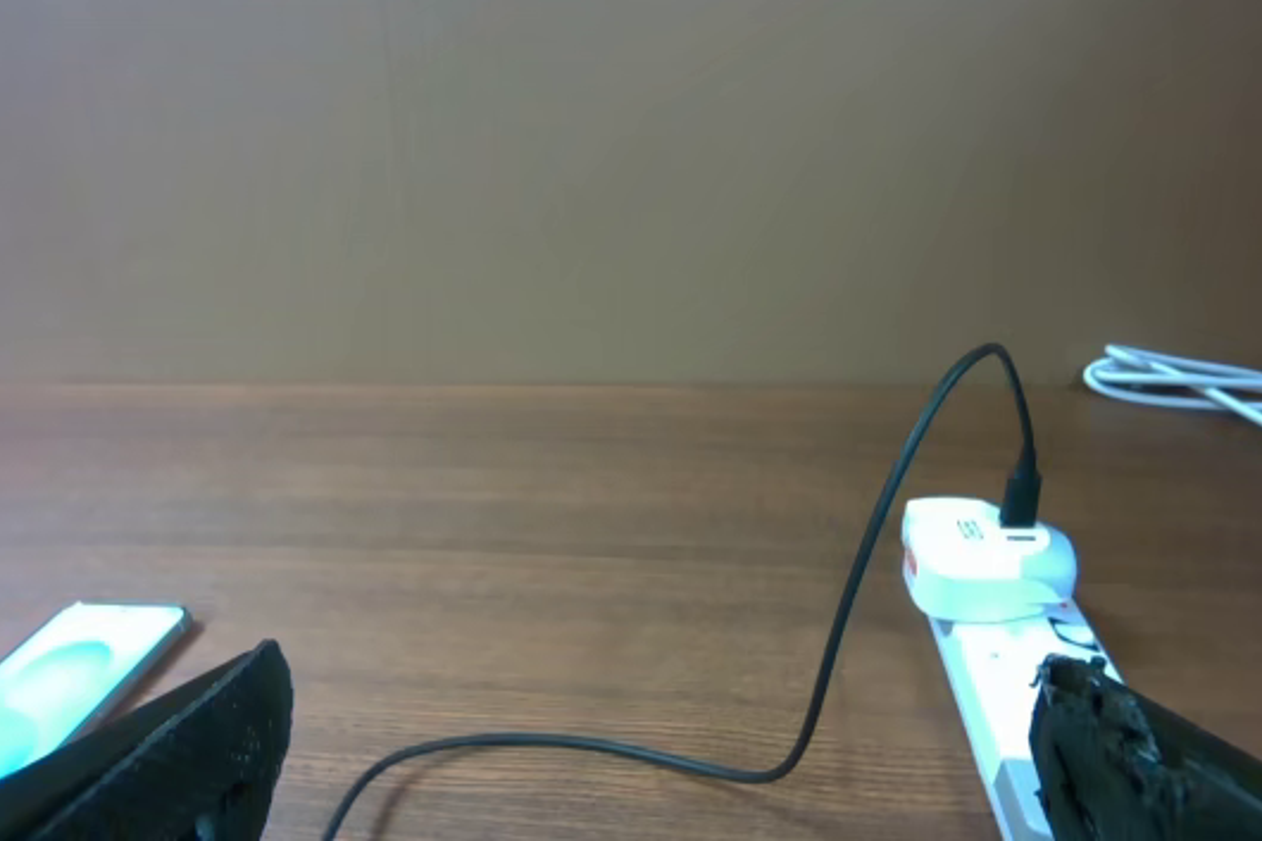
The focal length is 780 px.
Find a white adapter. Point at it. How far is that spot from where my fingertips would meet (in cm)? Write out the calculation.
Where the fingertips would meet: at (662, 693), depth ~ 9.5 cm
White adapter: at (991, 575), depth ~ 32.8 cm
Forward = object depth - fingertip depth = 32.8 - 9.5 = 23.3 cm
Right of the fingertips ~ 14.0 cm
Down from the fingertips ~ 3.6 cm
Distance = sqrt(forward**2 + right**2 + down**2) = sqrt(23.3**2 + 14.0**2 + 3.6**2) = 27.4 cm
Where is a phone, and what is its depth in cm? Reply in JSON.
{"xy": [77, 665], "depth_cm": 34.7}
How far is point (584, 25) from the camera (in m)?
0.536
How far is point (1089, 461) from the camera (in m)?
0.519
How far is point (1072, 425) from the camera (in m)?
0.567
